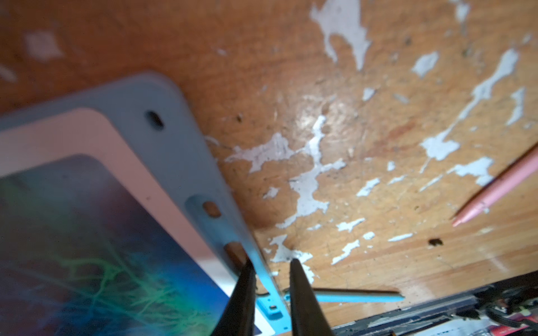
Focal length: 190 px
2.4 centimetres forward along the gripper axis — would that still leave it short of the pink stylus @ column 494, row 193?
No
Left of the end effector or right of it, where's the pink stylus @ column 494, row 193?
Right
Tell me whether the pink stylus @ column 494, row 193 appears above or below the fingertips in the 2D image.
Above
